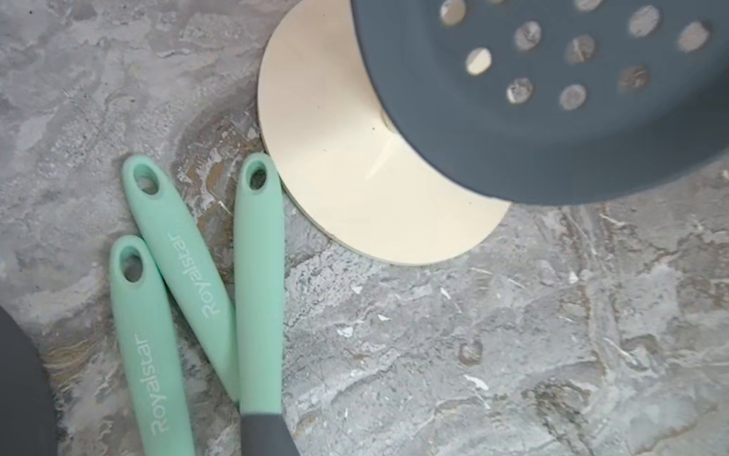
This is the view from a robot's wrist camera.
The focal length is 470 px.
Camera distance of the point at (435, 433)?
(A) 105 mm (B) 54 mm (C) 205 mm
C
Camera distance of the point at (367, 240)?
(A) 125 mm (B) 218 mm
B
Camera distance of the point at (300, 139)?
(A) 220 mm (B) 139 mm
A
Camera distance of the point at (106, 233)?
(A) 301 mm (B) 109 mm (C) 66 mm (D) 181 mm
D
